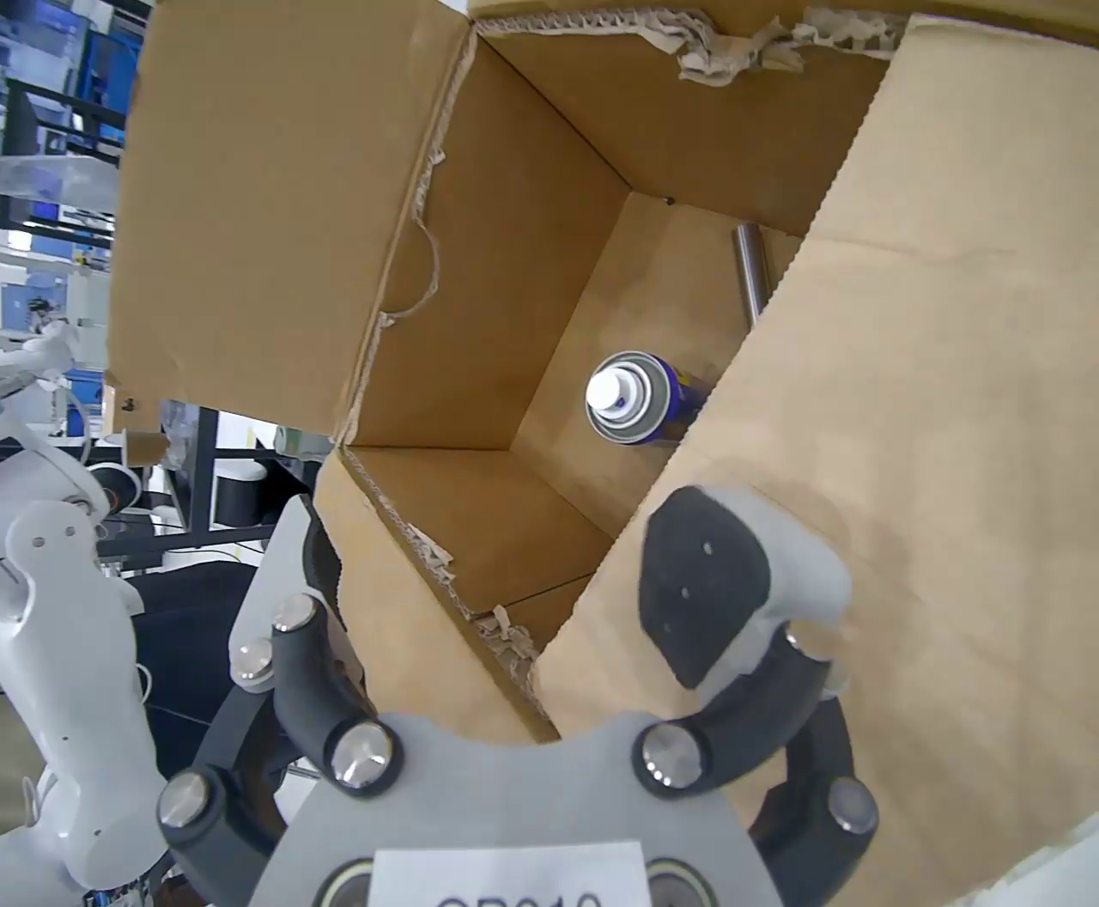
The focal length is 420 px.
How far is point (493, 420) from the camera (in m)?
0.337
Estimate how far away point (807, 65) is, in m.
0.105
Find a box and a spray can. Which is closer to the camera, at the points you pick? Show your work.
Box: pixel (425, 256), depth: about 23.2 cm
Spray can: pixel (635, 398), depth: about 18.2 cm
Comparison: 18.2 < 23.2
Answer: spray can
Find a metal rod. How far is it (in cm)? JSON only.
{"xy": [753, 275], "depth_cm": 23.4}
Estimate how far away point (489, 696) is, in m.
0.170
